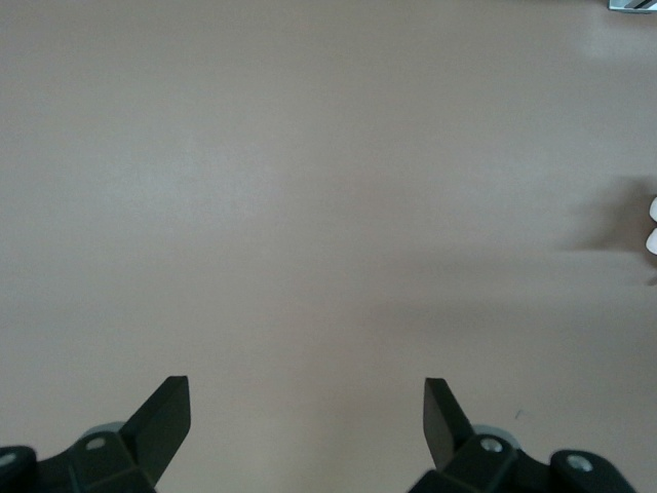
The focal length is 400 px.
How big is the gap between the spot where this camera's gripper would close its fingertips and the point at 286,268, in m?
0.466

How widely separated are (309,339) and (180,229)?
26.6 centimetres

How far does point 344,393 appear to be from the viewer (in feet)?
2.118

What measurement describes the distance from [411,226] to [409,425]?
0.328 meters

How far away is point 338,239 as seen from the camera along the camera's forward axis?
24.55 inches

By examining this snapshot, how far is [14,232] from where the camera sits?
1.998 feet

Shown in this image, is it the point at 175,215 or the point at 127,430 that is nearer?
the point at 127,430

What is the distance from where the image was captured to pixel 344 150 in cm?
61.2

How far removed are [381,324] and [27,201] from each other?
22.86 inches

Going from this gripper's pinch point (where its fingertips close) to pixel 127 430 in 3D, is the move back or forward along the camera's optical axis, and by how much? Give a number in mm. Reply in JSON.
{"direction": "back", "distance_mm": 49}

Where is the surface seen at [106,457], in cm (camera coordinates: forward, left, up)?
(10.1, 5.8, -5.3)

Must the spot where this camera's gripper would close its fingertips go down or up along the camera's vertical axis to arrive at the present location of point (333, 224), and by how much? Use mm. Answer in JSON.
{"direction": "up", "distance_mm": 103}

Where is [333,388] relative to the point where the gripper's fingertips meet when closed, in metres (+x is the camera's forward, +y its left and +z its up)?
(0.480, -0.013, -0.161)

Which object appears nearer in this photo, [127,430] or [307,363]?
[127,430]

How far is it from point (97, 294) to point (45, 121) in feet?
0.893

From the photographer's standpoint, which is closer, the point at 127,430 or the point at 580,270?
the point at 127,430

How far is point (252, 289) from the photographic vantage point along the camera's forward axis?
62.7 cm

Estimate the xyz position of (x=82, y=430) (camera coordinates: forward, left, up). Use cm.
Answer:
(64.0, 40.4, -29.2)

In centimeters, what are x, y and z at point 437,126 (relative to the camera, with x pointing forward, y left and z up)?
(61.3, -16.4, 19.2)

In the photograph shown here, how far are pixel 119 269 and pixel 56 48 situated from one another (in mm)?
340

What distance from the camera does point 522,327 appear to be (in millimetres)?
643

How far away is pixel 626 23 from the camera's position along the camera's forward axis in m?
0.606

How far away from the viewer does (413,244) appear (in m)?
0.628

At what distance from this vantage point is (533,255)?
634mm

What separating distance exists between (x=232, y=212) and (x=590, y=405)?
66.7 centimetres
